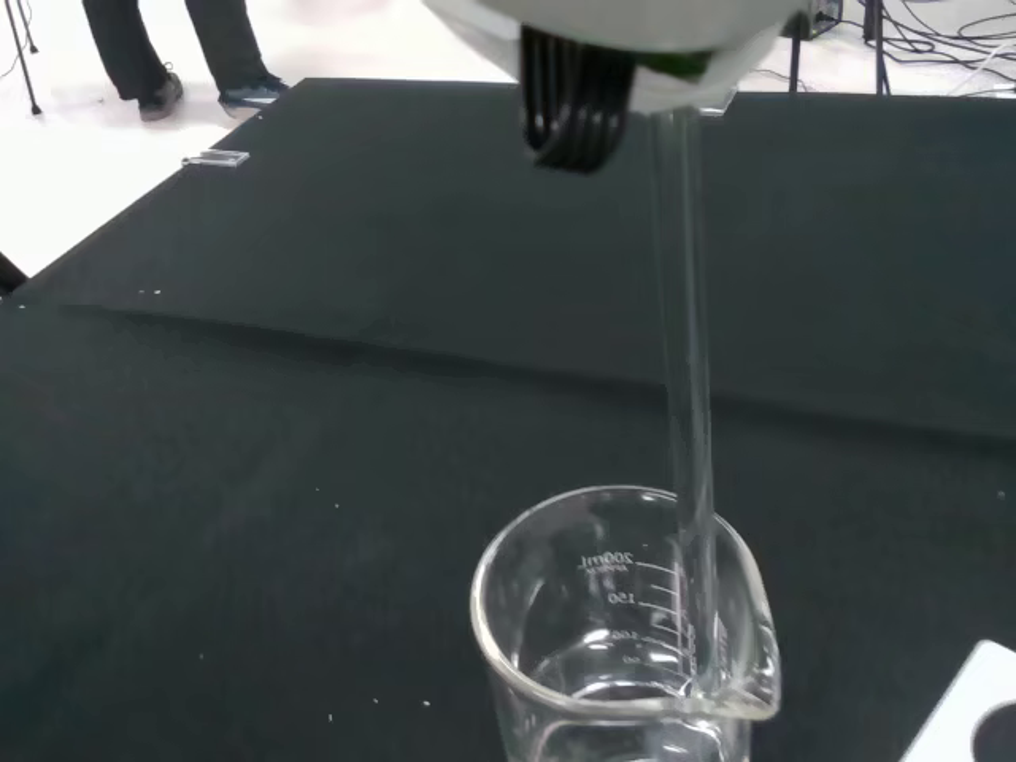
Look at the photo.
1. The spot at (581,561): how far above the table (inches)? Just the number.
3.0
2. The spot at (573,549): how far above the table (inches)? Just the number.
3.2
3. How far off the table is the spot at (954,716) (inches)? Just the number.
3.4
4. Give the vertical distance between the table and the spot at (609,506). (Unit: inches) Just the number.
3.7
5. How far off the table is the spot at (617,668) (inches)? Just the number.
1.3
